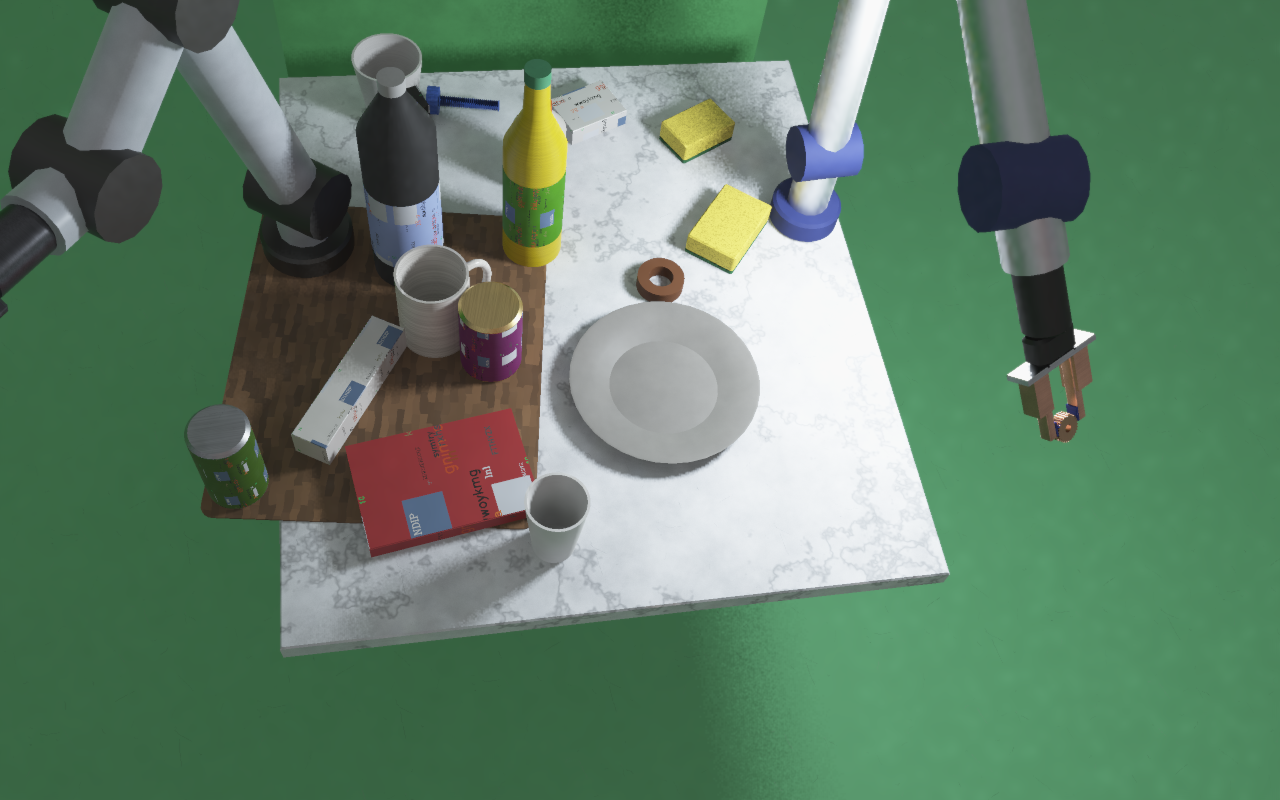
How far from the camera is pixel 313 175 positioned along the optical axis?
1.368 m

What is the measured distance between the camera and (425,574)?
128.4 cm

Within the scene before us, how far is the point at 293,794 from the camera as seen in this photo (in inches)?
72.92

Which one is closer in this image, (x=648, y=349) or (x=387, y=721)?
(x=648, y=349)

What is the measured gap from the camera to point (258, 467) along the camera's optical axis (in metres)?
1.267

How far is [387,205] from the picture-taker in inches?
53.06

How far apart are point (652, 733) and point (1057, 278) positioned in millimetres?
1229

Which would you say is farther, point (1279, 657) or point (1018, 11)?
point (1279, 657)

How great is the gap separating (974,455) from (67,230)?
68.85 inches

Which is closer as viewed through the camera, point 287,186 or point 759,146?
point 287,186

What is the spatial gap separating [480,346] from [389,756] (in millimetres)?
868

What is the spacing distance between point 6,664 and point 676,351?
4.146 ft

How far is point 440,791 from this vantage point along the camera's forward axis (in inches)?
73.90

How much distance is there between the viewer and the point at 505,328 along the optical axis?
1332 millimetres

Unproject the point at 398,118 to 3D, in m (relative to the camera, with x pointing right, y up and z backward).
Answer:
(-0.259, 0.302, -1.261)

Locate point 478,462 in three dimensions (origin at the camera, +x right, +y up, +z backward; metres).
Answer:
(-0.184, -0.071, -1.337)

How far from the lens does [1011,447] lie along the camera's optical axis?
2.331 meters
